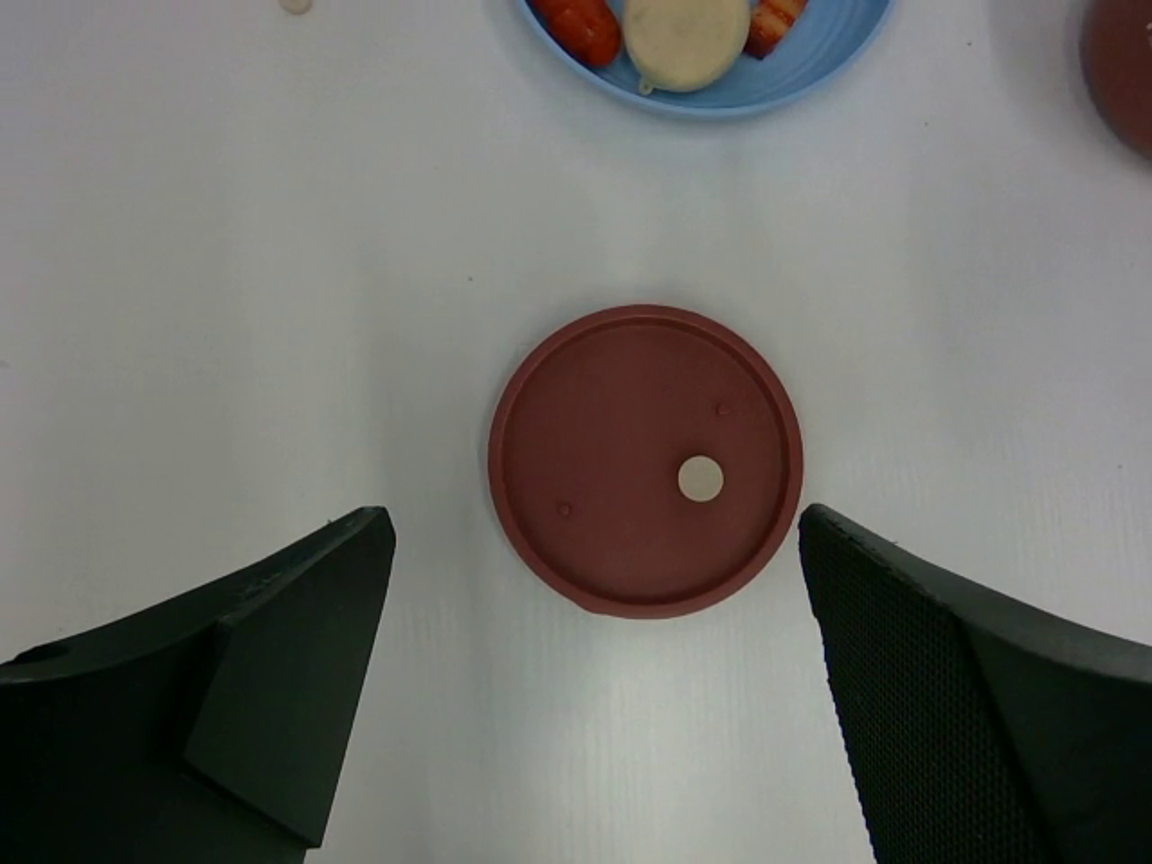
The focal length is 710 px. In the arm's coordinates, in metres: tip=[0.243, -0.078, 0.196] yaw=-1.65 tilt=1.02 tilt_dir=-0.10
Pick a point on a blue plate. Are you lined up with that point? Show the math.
Blue plate: at (834, 31)
Spot straight below the gripper: (578, 530)
Offset right in the image ≈ 0.130 m
Offset up in the image ≈ 0.250 m
Image right, in the arm's axes = (cos(yaw), sin(yaw)) = (cos(-1.65), sin(-1.65)) = (-0.079, -0.997)
Image up, in the arm's axes = (-sin(yaw), cos(yaw)) = (0.997, -0.079)
Move = offset right × image right + offset up × image up = 0.130 × (-0.079, -0.997) + 0.250 × (0.997, -0.079) = (0.239, -0.149) m
Goal = tip + move = (0.243, -0.078) + (0.239, -0.149) = (0.482, -0.227) m
Distance to move = √(0.239² + (-0.149)²) = 0.282 m
Lined up (within 0.02 m)? 0.282 ≥ 0.02, so no
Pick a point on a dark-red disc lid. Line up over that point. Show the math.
Dark-red disc lid: at (634, 391)
Spot straight below the gripper: (578, 530)
Offset right in the image ≈ 0.027 m
Offset up in the image ≈ 0.065 m
Image right, in the arm's axes = (cos(yaw), sin(yaw)) = (cos(-1.65), sin(-1.65)) = (-0.079, -0.997)
Image up, in the arm's axes = (-sin(yaw), cos(yaw)) = (0.997, -0.079)
Move = offset right × image right + offset up × image up = 0.027 × (-0.079, -0.997) + 0.065 × (0.997, -0.079) = (0.063, -0.032) m
Goal = tip + move = (0.243, -0.078) + (0.063, -0.032) = (0.306, -0.110) m
Distance to move = √(0.063² + (-0.032)²) = 0.071 m
Lined up before the move (within 0.02 m)? 0.071 ≥ 0.02, so no
